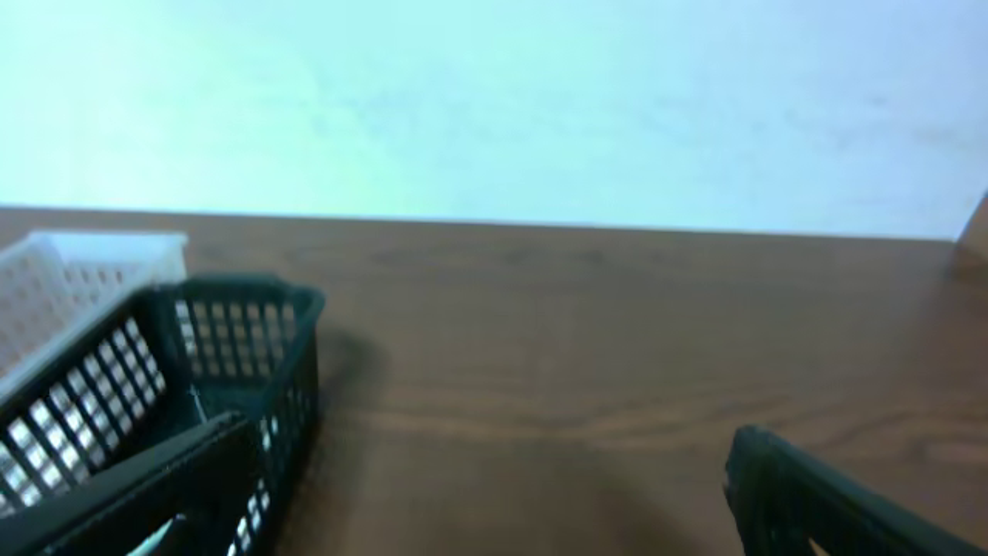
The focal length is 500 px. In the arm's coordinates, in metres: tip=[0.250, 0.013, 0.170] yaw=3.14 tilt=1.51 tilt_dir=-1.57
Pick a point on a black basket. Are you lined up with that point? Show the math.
Black basket: at (201, 352)
Where the gripper would land if lowered straight down: below the image
Gap right in the image ~ -0.208 m
Gap up in the image ~ 0.215 m
Image right, in the arm's axes = (cos(yaw), sin(yaw)) = (cos(3.14), sin(3.14)) = (-1.000, 0.002)
Image up, in the arm's axes = (-sin(yaw), cos(yaw)) = (-0.002, -1.000)
Move = gap right * image right + gap up * image up = -0.208 * (-1.000, 0.002) + 0.215 * (-0.002, -1.000) = (0.208, -0.215) m
New position = tip + move = (0.250, 0.013) + (0.208, -0.215) = (0.458, -0.202) m
Length of the move = sqrt(0.208**2 + (-0.215)**2) = 0.299 m
Lined up (within 0.02 m)? 0.299 >= 0.02, so no
